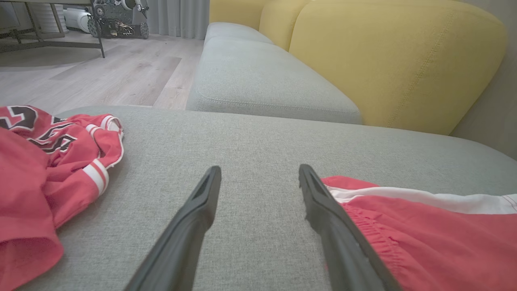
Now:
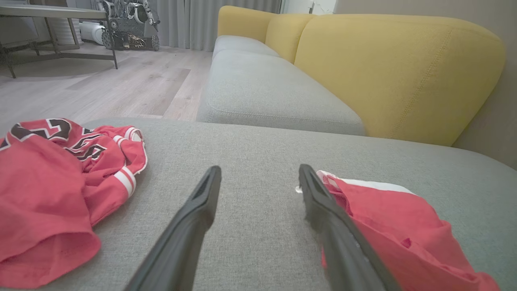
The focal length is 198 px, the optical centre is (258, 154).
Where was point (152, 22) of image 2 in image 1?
[140, 8]
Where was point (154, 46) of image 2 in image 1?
[143, 34]
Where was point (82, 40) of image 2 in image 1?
[67, 28]
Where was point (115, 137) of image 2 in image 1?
[88, 126]
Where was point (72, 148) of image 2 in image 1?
[38, 139]
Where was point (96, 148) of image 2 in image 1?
[65, 139]
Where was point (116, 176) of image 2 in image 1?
[85, 170]
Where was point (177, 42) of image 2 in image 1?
[168, 29]
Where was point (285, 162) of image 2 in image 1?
[279, 152]
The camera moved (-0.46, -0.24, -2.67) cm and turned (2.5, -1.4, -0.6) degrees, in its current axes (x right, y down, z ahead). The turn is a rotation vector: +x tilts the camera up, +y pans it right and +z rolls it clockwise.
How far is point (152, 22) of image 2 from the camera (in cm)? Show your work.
Match in image 1: (140, 8)
Lens distortion: too large to triangulate
Estimated depth: about 265.3 cm
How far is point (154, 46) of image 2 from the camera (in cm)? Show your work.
Match in image 1: (143, 34)
Lens distortion: small
With the camera's turn undone = (143, 34) rotated by (-2.5, 1.4, 0.6) degrees = (153, 46)
Parallax in x = 153 - 154 = -1 px, too small to triangulate
Estimated depth: about 274.3 cm
